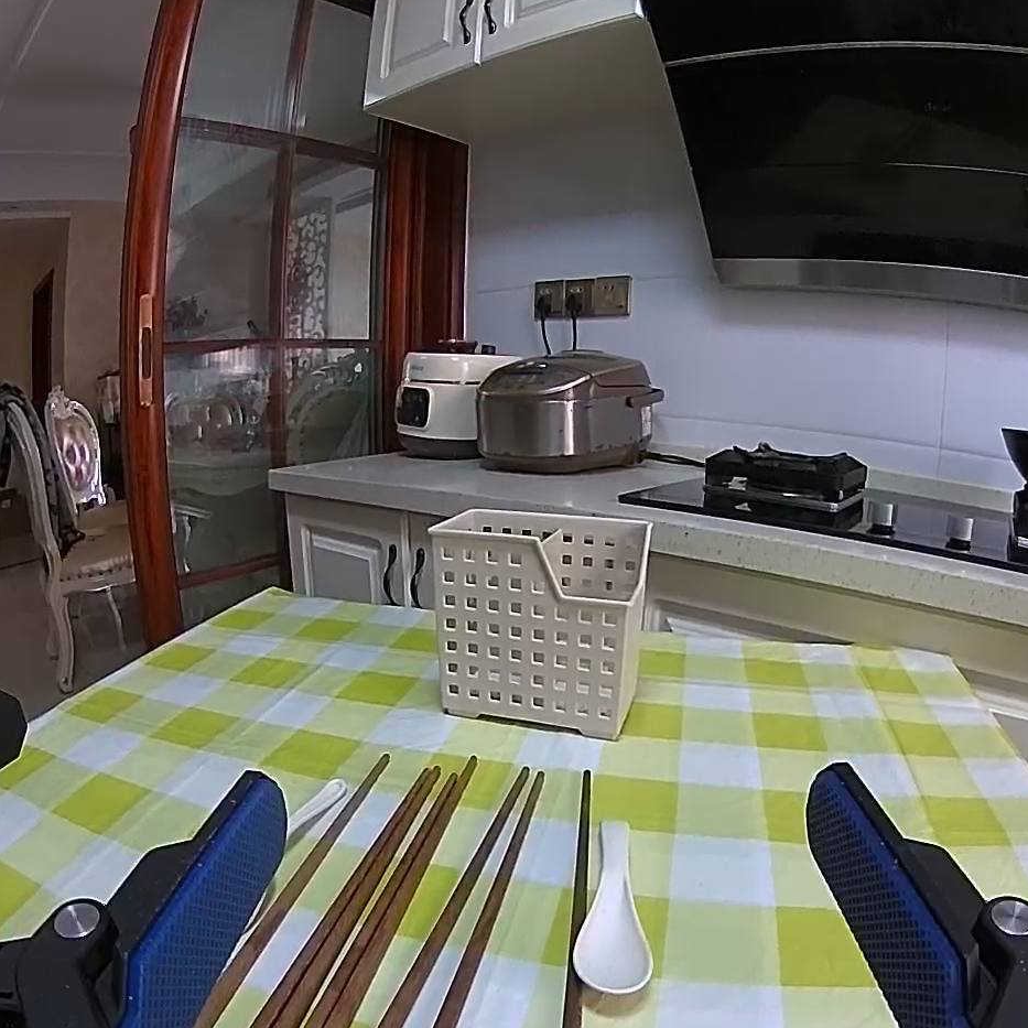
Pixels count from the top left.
At a 8.5 centimeters opening, is the white basket @ (536, 594) too wide for the gripper fingers?
Answer: Yes.
i want the white spoon @ (615, 962) where the white basket @ (536, 594) is. how far left/right, up/down and forward/back in camera terms? Report lengths in centimeters. Positive means left and up and forward.
Answer: 3.9, 16.5, 19.5
